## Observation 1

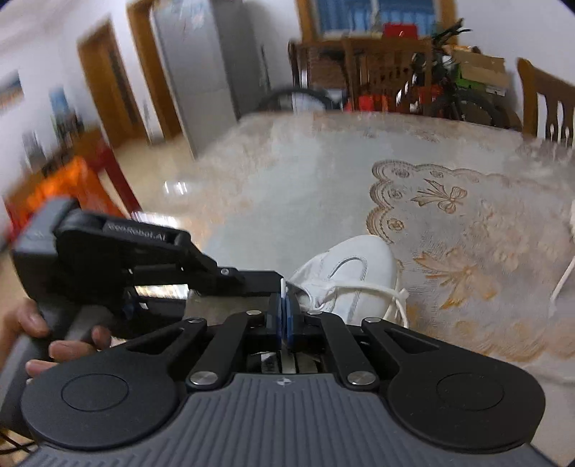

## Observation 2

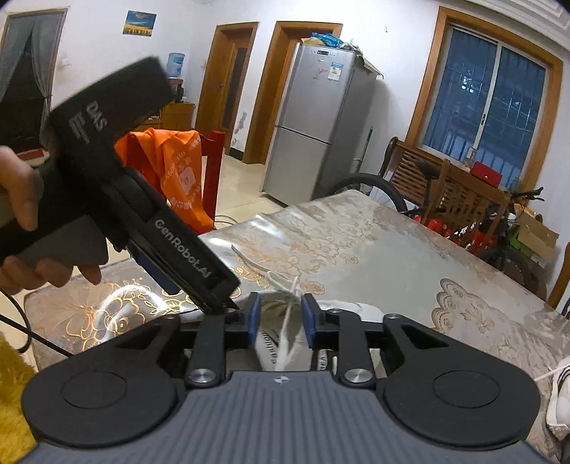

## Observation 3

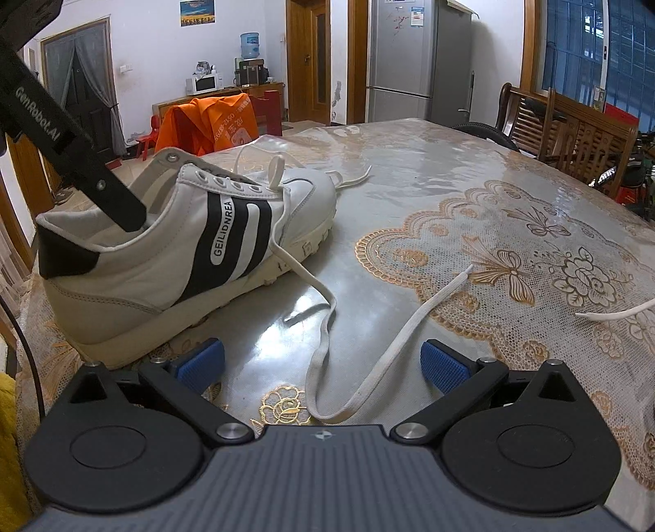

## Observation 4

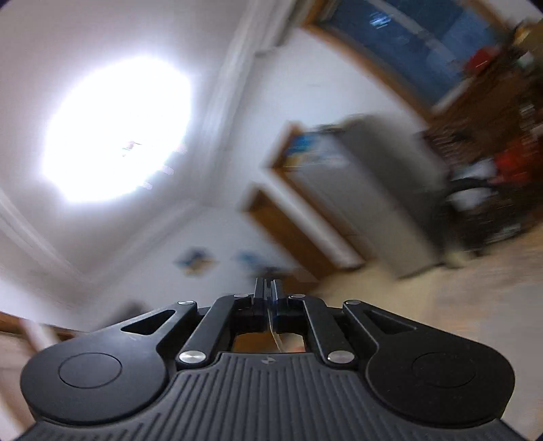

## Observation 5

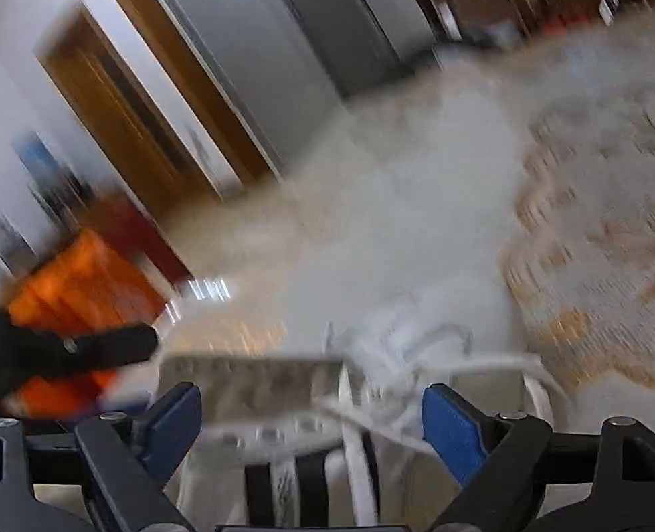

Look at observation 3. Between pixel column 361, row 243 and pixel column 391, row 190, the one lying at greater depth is pixel column 391, row 190.
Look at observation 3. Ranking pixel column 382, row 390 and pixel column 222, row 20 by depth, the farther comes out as pixel column 222, row 20.
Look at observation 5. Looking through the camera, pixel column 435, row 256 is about 34 cm away.
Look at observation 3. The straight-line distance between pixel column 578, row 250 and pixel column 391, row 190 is 22 cm.
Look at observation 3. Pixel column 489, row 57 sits 165 cm from the camera.
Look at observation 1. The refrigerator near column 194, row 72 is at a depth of 165 cm.
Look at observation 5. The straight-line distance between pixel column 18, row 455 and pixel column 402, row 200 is 40 cm.
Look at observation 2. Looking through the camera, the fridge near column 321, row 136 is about 200 cm away.
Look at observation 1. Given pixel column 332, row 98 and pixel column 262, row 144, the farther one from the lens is pixel column 332, row 98.
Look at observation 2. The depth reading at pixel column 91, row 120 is 10 cm.
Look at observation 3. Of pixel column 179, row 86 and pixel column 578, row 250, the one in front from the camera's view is pixel column 578, row 250.
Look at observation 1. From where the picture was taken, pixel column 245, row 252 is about 28 cm away.
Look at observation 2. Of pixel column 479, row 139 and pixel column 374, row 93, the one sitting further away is pixel column 374, row 93.
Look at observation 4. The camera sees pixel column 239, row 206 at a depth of 404 cm.
